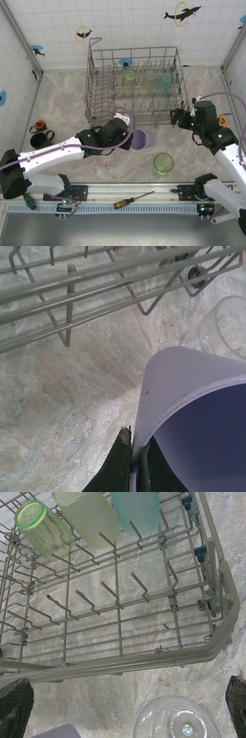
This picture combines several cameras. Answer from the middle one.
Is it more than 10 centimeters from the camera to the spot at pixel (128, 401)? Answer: yes
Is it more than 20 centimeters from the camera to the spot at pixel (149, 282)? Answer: yes
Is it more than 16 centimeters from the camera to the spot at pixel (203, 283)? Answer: yes
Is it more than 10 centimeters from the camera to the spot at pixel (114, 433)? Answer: yes
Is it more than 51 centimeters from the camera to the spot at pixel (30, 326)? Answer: no
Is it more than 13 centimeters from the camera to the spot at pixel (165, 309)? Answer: yes
